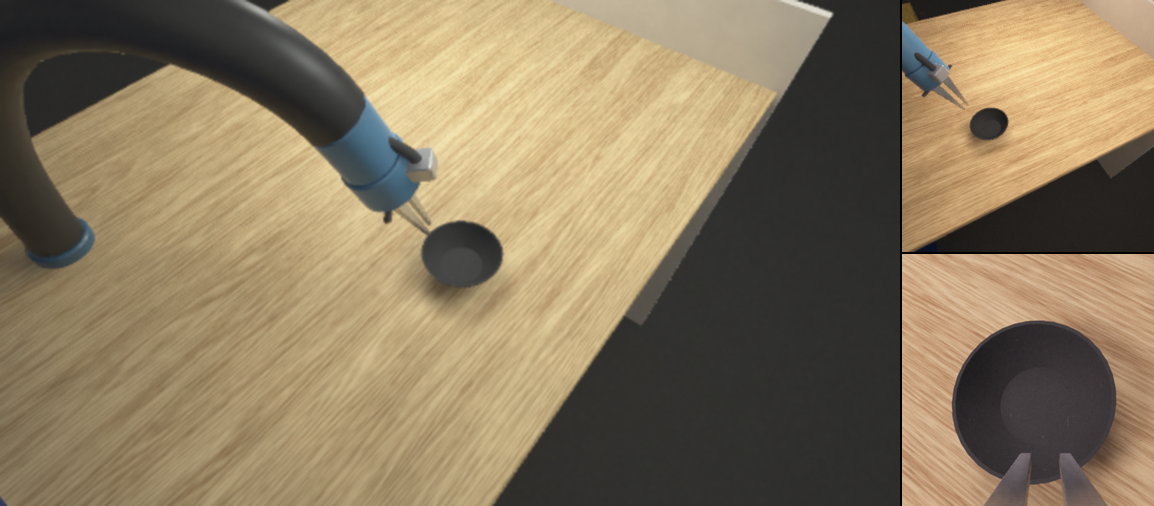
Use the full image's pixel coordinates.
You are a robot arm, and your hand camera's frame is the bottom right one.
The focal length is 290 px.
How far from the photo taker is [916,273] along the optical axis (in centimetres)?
31.4

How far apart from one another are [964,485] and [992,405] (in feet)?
0.23

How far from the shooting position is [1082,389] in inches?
9.15

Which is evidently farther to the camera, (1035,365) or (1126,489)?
(1035,365)

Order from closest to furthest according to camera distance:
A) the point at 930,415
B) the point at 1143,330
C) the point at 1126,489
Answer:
the point at 1126,489, the point at 1143,330, the point at 930,415

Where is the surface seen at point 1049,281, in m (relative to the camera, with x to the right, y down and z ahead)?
(0.021, -0.094, 0.277)

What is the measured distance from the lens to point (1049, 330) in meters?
0.23

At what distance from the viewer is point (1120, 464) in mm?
219

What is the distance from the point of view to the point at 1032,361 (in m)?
0.25

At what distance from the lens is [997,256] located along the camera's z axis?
0.30 m

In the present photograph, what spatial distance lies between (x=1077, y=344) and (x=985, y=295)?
0.382ft

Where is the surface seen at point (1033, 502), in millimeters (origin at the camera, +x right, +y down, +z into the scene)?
(4, 95, 224)

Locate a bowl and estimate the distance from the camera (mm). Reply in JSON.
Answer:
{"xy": [1034, 399], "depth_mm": 243}

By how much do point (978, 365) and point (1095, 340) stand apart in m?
0.10

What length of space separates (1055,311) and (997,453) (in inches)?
5.36

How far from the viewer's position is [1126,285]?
259 mm

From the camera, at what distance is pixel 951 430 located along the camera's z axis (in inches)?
10.07
